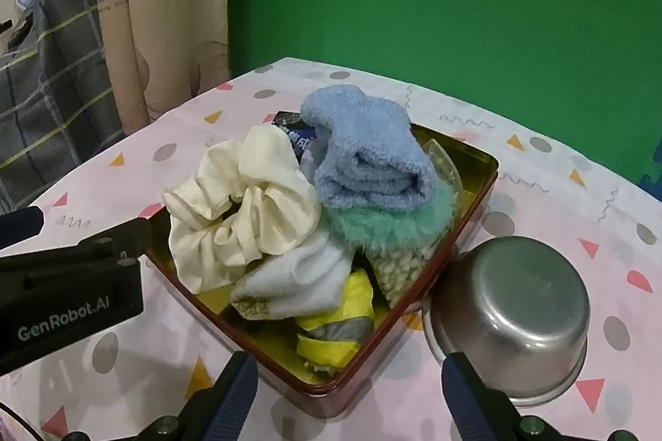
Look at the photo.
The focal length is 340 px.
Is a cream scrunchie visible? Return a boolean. true
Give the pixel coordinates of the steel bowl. 516,308
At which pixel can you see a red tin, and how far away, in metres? 356,378, 0.16 metres
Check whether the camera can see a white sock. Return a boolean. true
